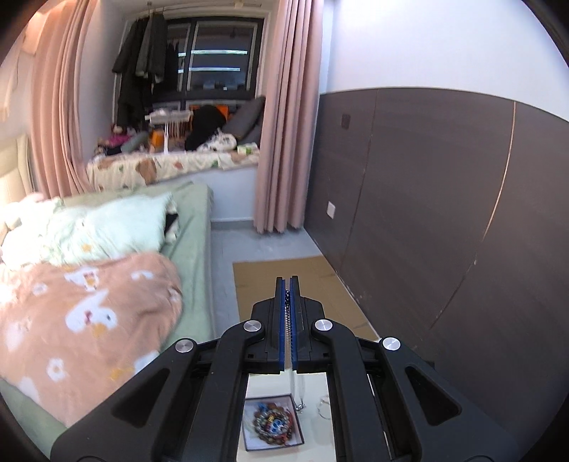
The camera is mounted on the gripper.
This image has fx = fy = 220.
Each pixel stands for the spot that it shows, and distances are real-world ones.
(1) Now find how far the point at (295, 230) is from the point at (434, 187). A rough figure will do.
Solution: around 1.4 meters
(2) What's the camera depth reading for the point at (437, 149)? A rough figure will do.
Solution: around 0.7 meters
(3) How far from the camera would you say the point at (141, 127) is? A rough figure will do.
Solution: around 1.9 meters
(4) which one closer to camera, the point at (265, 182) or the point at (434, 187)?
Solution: the point at (434, 187)
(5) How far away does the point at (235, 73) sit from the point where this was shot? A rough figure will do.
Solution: around 2.1 meters
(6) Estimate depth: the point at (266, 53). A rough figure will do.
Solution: around 1.8 meters
